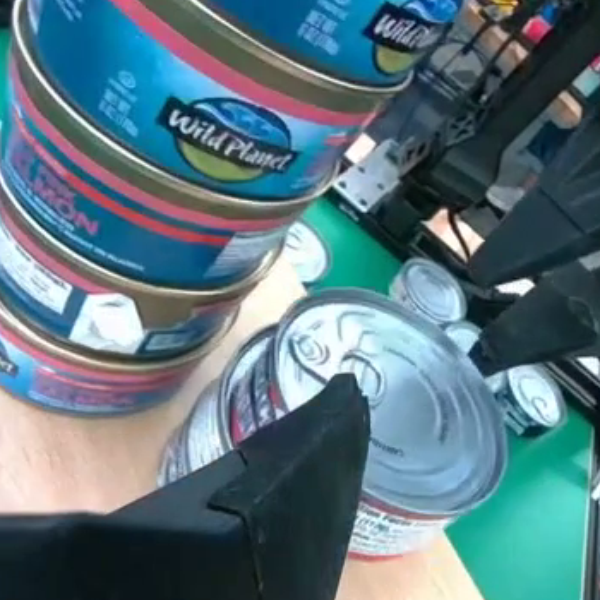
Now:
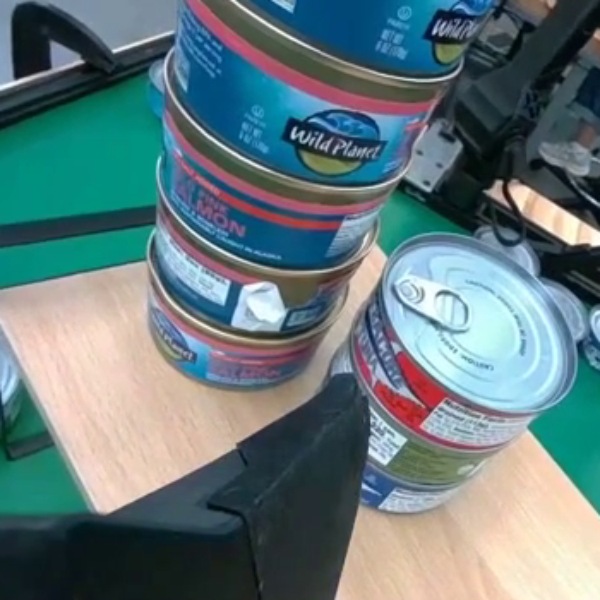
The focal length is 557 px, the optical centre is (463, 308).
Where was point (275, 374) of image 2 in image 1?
[125, 402]
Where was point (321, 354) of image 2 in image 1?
[192, 384]
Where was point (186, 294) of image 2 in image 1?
[12, 290]
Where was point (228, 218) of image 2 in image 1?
[76, 208]
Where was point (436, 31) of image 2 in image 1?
[380, 29]
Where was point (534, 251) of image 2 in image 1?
[462, 292]
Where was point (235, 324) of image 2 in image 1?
[75, 338]
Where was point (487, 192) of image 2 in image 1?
[425, 223]
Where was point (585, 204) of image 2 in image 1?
hidden
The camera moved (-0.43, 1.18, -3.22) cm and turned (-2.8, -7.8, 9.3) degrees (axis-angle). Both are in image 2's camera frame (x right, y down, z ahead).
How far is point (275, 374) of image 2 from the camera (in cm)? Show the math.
In image 1: (125, 402)
Lens distortion: small
With the camera's turn undone = (125, 402) rotated by (2.8, 7.8, -9.3) degrees = (239, 412)
Disparity in y = 412 - 374 = 38 px
Pixels from centre = 412 - 308 = 104 px
Depth = (focal length * move down - pixels from centre * move ahead) / disparity = (557 * 1.18 - 104 * (-3.22)) / 38 = (657.26 - (-334.88)) / 38 = 992.14 / 38 = 26.1 cm
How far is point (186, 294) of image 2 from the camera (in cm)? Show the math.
In image 1: (12, 290)
Lens distortion: too large to triangulate
Depth by eye ~ 21.3 cm
